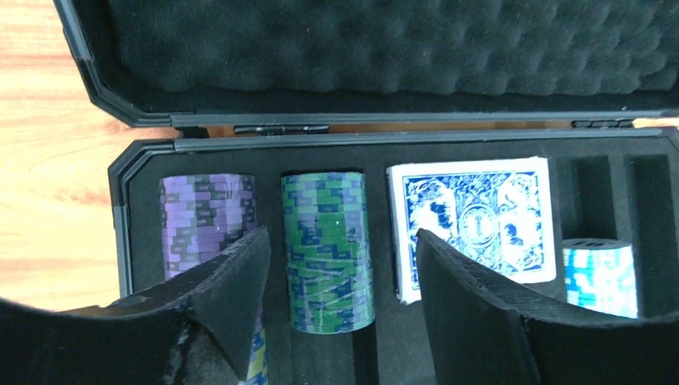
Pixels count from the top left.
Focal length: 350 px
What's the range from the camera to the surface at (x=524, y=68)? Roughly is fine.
About 0.18 metres from the camera.
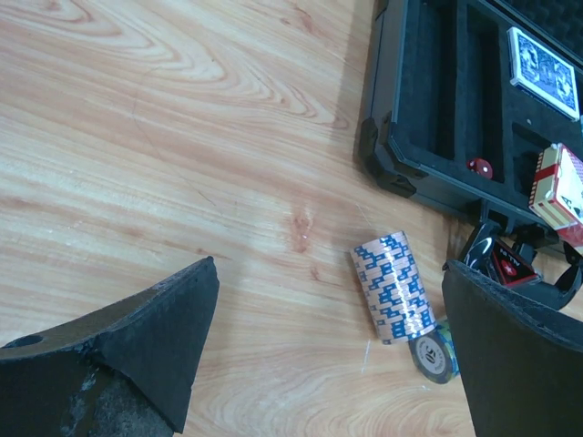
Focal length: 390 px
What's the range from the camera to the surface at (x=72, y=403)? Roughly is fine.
About 0.07 metres from the camera.
